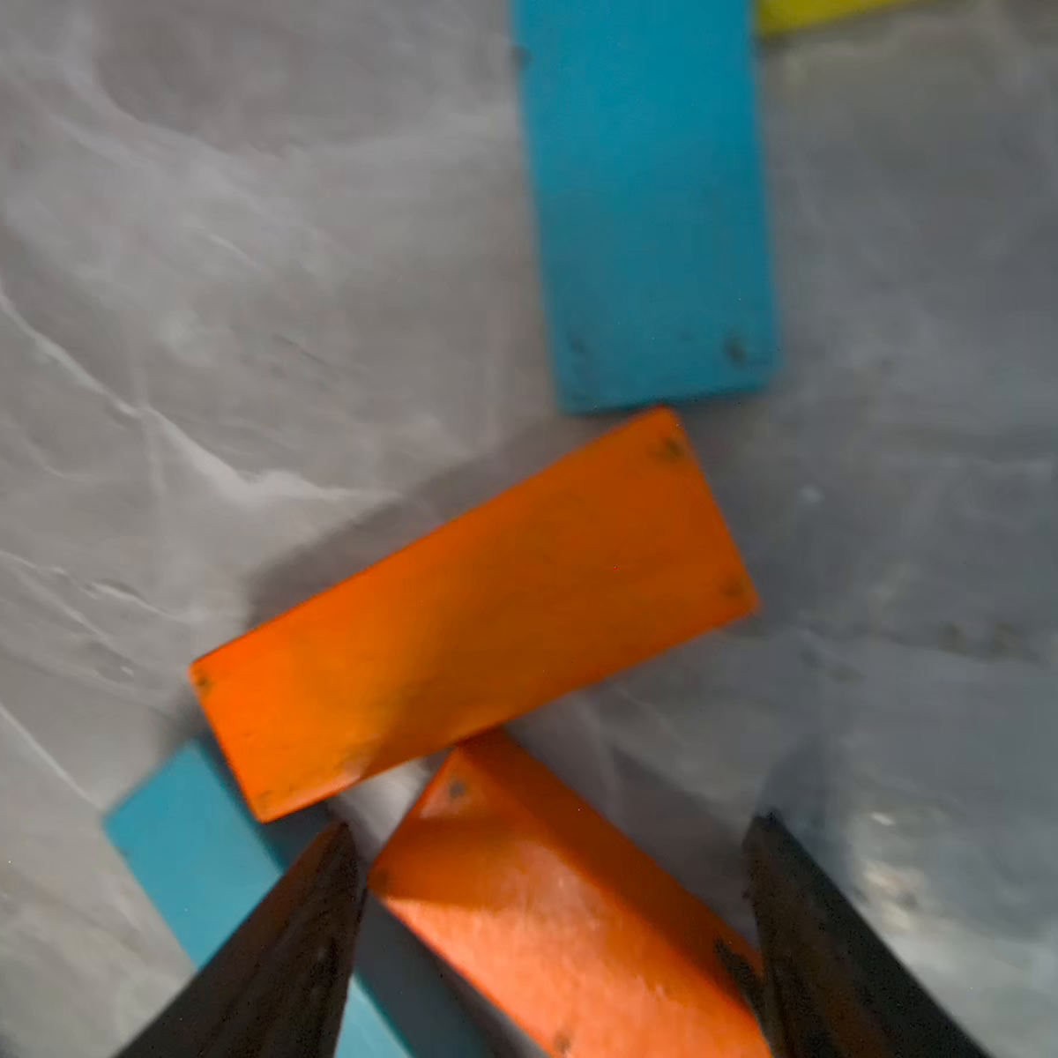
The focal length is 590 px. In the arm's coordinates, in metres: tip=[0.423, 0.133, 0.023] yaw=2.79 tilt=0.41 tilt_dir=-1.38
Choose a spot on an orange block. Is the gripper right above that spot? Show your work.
Orange block: pixel (549, 915)
Going straight down, the gripper lands at: (557, 855)
Gap right in the picture ≈ 0.001 m
Gap up in the picture ≈ -0.005 m
Picture right, in the arm's axes = (cos(yaw), sin(yaw)) = (cos(2.79), sin(2.79)) = (-0.939, 0.344)
Picture up, in the arm's axes = (-sin(yaw), cos(yaw)) = (-0.344, -0.939)
Move = gap right * picture right + gap up * picture up = 0.001 * (-0.939, 0.344) + (-0.005) * (-0.344, -0.939) = (0.001, 0.005) m
Target = tip + move = (0.423, 0.133) + (0.001, 0.005) = (0.424, 0.138) m
Length of the move = sqrt(0.001^2 + 0.005^2) = 0.005 m
Lined up (within 0.02 m)? 0.005 < 0.02, so yes
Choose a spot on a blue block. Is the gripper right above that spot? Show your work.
Blue block: pixel (182, 843)
Going straight down, the gripper lands at: (557, 855)
Gap right in the picture ≈ -0.068 m
Gap up in the picture ≈ -0.007 m (as if seen from straight overhead; perspective puts the point's pixel above the landing spot)
Picture right, in the arm's axes = (cos(yaw), sin(yaw)) = (cos(2.79), sin(2.79)) = (-0.939, 0.344)
Picture up, in the arm's axes = (-sin(yaw), cos(yaw)) = (-0.344, -0.939)
Move = gap right * picture right + gap up * picture up = -0.068 * (-0.939, 0.344) + (-0.007) * (-0.344, -0.939) = (0.066, -0.017) m
Target = tip + move = (0.423, 0.133) + (0.066, -0.017) = (0.489, 0.116) m
Length of the move = sqrt(0.066^2 + (-0.017)^2) = 0.068 m
Lined up (within 0.02 m)? 0.068 >= 0.02, so no
